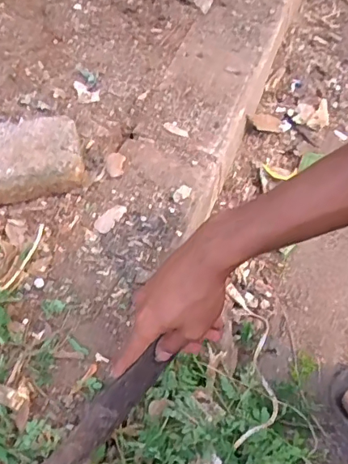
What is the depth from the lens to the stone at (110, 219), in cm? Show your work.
Opposite edges: (122, 205), (98, 232)
Physical size across the view ≈ 4.8 cm
Size in pixels = √((122 - 98)² + (232 - 205)²) = 36 px
Focal length ≈ 500 px
Depth = focal length · physical size / size in pixels = 500 · 4.8 / 36 = 66.7 cm
